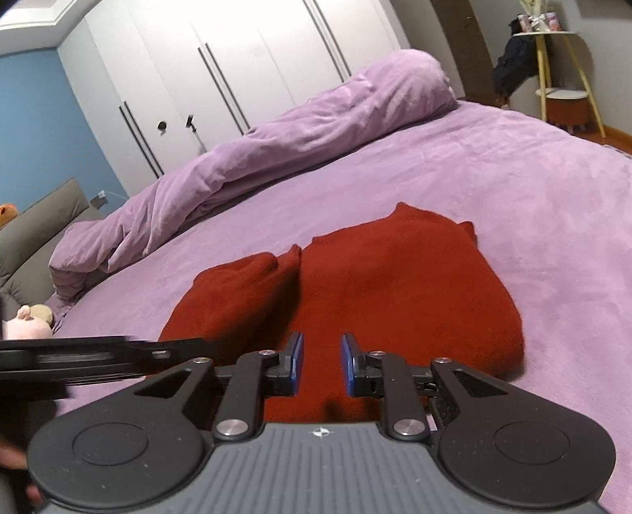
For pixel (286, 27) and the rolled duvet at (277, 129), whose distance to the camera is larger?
pixel (286, 27)
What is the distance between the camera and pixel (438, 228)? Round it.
26 cm
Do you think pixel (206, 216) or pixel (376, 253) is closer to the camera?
pixel (376, 253)
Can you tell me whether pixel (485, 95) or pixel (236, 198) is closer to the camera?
pixel (236, 198)
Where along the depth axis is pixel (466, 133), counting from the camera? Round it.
50 cm
